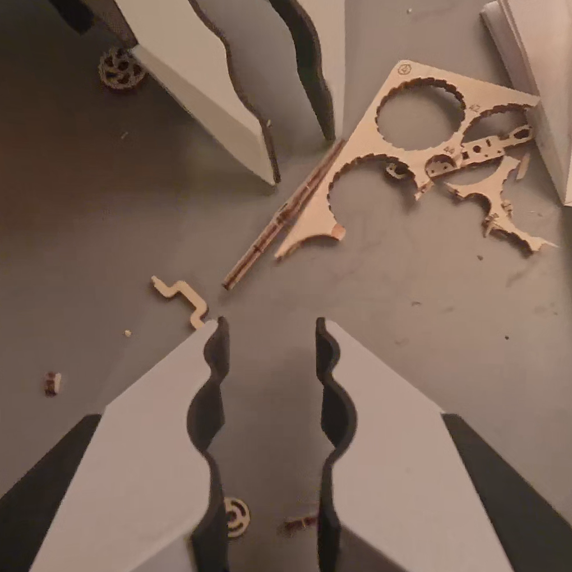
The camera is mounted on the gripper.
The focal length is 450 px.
1. Please tell me the depth of the spot at (423, 445) as seen from the camera. Measure in metres.
0.08 meters
2. What distance separates the spot at (536, 238) from the camera? Measure in metres.
0.17 meters
3. How far does the spot at (536, 238) sit from the spot at (41, 227)? Measure in metres.
0.19 meters
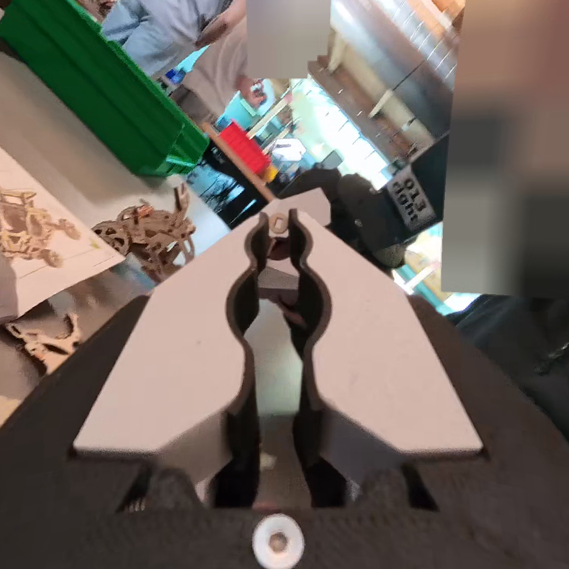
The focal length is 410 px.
4. Please tell me the depth of the spot at (386, 341) as seen from the camera. Measure in metres.
0.08 meters
5. What distance separates the spot at (44, 95) from the camera? Measure in metres.
0.51 meters
6. How far does the spot at (386, 341) sit from the spot at (45, 417)? Measure in metres.
0.06 meters
